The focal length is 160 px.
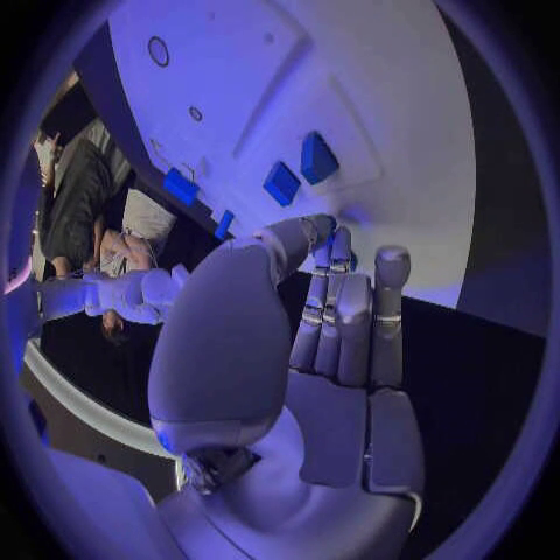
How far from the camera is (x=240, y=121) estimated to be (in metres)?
0.08

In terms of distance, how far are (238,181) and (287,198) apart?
0.09 meters

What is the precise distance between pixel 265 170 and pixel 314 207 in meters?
0.05

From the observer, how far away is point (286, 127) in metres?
0.08

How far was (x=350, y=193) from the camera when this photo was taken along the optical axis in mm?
99

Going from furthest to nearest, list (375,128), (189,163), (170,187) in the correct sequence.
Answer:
(170,187), (189,163), (375,128)

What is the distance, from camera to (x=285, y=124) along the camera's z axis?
74 mm

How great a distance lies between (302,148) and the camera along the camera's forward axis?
2.98 inches

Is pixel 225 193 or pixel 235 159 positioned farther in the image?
pixel 225 193

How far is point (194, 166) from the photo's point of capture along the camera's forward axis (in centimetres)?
15.1

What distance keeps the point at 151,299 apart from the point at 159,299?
0.79 inches

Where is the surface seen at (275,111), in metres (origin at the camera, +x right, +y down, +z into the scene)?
(-0.003, -0.076, 0.070)

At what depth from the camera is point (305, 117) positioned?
0.07 m

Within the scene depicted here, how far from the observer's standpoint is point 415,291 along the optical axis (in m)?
0.15

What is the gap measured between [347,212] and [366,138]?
61mm

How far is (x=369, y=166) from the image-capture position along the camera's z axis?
70 mm

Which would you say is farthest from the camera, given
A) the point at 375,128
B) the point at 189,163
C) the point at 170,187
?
the point at 170,187

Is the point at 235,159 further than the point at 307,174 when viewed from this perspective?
Yes

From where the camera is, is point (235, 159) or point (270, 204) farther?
point (270, 204)

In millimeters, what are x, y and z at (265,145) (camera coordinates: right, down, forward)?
(-12, -76, 96)

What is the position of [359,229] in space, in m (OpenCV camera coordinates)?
(0.068, -0.036, 0.126)

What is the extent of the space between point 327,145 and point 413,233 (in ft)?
0.27

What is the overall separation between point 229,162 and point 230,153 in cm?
1.6
